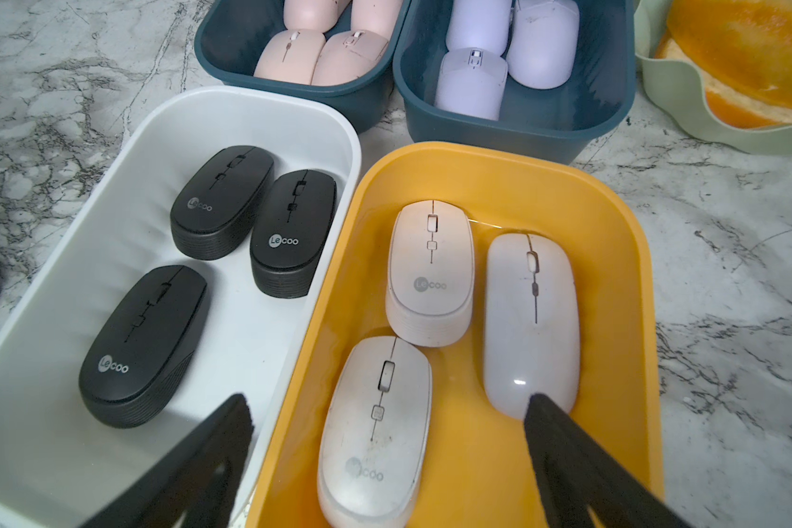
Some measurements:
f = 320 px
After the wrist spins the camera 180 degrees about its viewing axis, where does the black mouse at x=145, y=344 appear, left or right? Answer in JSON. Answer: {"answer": "right"}
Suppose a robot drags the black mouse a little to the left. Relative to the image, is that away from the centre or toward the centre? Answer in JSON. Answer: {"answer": "away from the centre"}
